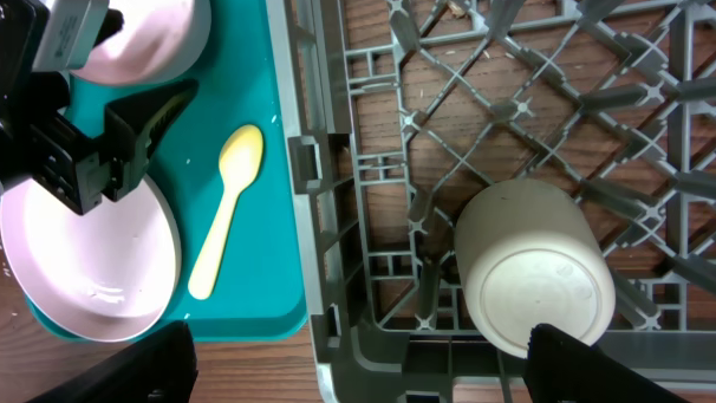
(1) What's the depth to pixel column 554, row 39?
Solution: About 237 mm.
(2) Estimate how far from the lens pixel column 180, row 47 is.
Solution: About 257 mm.
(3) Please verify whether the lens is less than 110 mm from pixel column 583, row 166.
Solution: No.
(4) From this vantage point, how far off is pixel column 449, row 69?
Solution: About 253 mm.
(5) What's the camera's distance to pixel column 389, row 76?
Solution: About 260 mm.
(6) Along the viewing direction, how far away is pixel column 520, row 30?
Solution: About 237 mm.
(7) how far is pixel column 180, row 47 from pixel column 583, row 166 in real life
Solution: About 280 mm.
